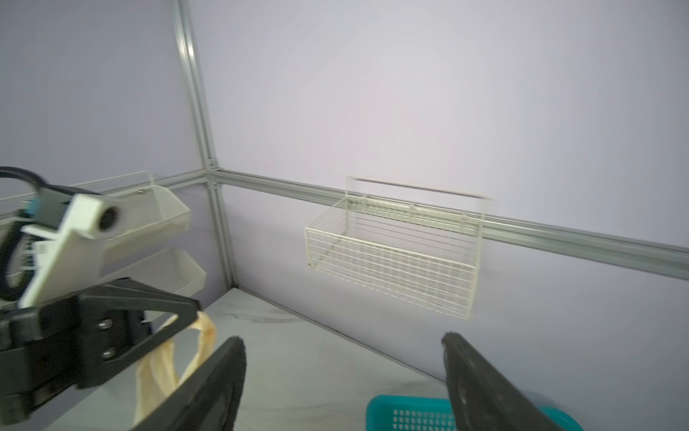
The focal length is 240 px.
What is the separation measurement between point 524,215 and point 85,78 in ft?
2.88

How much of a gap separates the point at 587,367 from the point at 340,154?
585 mm

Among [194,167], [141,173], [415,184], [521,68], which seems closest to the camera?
[521,68]

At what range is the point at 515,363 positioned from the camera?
48.7 cm

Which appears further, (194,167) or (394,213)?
(194,167)

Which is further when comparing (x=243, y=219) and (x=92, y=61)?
(x=243, y=219)

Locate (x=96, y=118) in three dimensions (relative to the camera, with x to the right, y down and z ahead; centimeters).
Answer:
(-53.1, -18.3, 52.5)

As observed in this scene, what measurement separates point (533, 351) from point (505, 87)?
45.6 centimetres

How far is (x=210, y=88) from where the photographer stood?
663mm

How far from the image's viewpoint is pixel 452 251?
1.542ft

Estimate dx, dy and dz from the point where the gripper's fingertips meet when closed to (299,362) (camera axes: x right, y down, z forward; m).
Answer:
(-0.102, 0.317, 0.522)

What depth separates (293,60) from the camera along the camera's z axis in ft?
1.69

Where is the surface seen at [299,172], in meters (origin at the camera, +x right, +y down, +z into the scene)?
(-0.102, -0.084, 0.599)

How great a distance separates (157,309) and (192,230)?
634mm

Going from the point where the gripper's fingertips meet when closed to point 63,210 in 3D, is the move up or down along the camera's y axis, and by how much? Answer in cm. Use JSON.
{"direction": "up", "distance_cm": 4.9}

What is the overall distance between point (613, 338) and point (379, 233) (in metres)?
0.41

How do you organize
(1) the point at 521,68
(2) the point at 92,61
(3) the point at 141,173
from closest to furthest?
(1) the point at 521,68, (2) the point at 92,61, (3) the point at 141,173

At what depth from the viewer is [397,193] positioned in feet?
1.60

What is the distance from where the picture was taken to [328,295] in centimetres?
68.8

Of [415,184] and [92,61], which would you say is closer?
[415,184]

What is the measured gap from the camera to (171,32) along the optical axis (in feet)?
2.04

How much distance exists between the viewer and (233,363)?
85mm

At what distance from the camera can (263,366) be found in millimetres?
607

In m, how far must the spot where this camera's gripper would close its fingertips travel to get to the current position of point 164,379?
0.20

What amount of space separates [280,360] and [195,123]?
65.8cm

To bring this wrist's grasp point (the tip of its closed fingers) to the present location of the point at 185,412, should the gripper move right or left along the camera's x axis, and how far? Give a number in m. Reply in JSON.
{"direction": "left", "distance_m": 0.038}

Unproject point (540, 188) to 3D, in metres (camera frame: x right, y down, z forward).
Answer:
(0.310, -0.030, 0.374)
